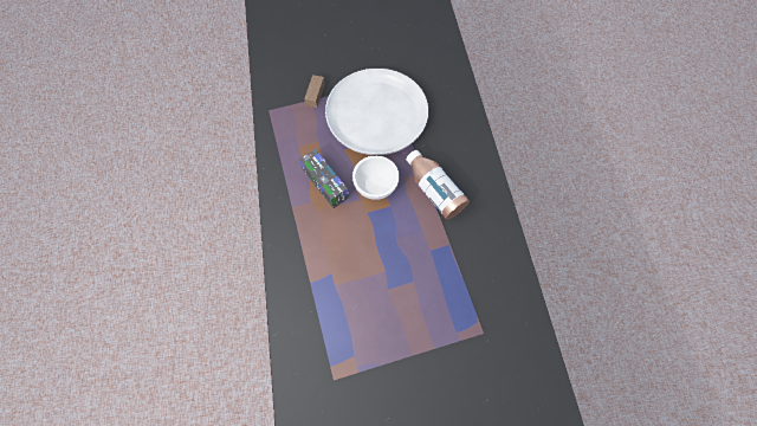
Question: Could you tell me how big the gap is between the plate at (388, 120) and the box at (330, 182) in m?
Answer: Roughly 0.055 meters.

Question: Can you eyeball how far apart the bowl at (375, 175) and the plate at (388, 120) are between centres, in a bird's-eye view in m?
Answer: Roughly 0.169 meters.

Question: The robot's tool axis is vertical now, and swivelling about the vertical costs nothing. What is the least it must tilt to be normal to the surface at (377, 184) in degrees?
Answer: Roughly 1 deg.

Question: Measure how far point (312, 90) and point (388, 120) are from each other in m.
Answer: Roughly 0.179 meters.

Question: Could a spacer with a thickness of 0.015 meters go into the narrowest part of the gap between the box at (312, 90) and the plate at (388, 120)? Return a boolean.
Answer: True

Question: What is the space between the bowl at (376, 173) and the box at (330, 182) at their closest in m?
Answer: Roughly 0.016 meters.

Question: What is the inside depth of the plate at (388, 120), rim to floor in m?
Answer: Roughly 0.022 meters.

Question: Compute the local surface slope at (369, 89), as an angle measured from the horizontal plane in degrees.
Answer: Roughly 1 deg.

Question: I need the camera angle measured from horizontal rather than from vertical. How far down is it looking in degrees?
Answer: Roughly 67 deg.

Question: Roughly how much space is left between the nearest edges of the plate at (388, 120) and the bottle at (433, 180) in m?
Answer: Roughly 0.026 meters.

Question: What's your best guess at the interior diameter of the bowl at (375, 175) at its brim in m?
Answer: Roughly 0.082 meters.

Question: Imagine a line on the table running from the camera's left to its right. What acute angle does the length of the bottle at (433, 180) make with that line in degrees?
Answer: Roughly 55 deg.

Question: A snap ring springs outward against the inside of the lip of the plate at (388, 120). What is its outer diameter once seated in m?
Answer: Roughly 0.217 meters.

